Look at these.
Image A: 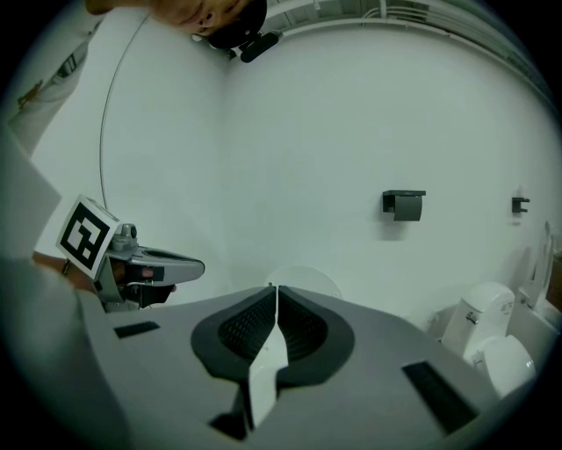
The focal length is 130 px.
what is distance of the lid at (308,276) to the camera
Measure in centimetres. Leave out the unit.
45.2
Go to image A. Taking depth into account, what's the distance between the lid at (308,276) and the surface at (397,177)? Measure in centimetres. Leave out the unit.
62.6
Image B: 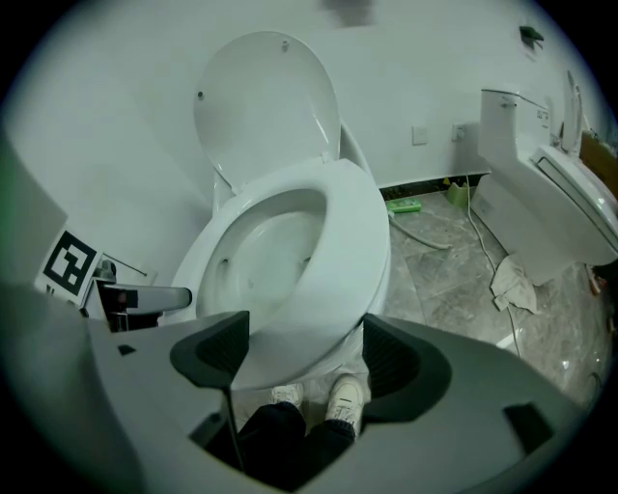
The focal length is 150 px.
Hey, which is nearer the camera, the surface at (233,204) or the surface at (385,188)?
surface at (233,204)
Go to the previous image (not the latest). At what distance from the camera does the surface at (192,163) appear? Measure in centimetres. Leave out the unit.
74.1
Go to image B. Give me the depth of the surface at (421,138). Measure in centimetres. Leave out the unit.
50.2
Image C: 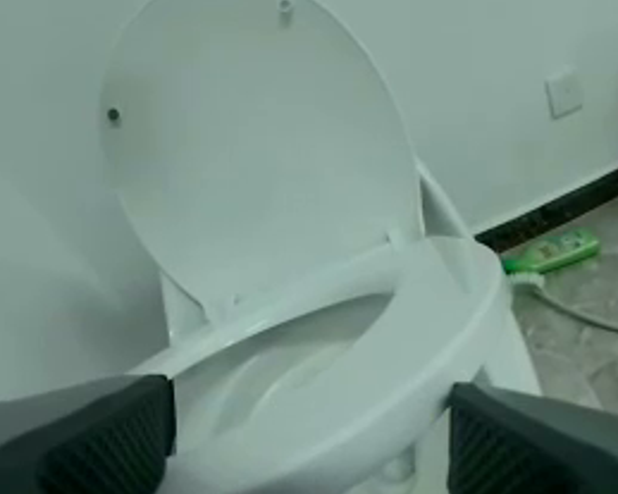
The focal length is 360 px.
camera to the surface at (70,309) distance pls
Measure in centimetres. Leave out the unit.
84.3
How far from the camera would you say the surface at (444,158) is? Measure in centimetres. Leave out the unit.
74.9
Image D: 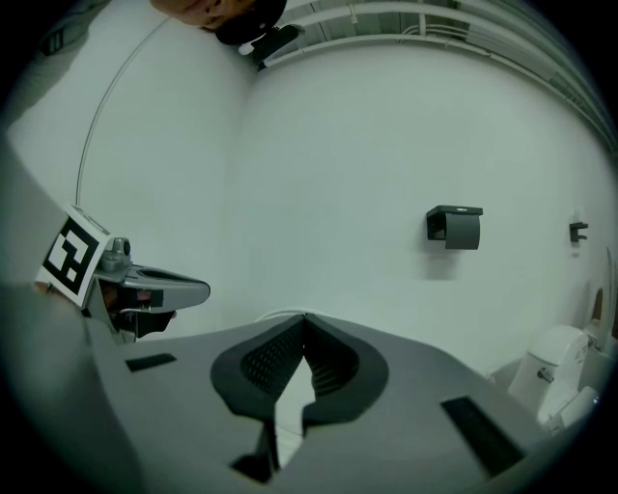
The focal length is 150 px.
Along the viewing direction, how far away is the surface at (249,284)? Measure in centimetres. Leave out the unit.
71.4
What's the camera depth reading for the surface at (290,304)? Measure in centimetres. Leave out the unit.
62.0
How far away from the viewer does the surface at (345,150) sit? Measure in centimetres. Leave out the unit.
56.3
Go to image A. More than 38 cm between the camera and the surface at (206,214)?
yes
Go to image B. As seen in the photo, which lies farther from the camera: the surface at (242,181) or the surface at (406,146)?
surface at (406,146)
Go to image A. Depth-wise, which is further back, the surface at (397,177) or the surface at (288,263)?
surface at (288,263)
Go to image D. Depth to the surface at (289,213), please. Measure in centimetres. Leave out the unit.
64.8
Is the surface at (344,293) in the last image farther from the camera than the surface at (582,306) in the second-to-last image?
no
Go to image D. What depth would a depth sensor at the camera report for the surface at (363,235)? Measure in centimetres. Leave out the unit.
52.6
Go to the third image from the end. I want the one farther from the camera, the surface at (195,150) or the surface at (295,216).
surface at (195,150)
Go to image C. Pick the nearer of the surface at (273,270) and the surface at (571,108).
surface at (273,270)
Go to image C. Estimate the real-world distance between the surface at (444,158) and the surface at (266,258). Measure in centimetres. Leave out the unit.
50.2
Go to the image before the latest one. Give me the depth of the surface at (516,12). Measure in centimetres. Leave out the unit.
56.2
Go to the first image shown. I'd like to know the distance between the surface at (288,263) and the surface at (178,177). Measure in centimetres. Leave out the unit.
85.6
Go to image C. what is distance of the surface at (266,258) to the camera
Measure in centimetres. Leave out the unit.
46.7
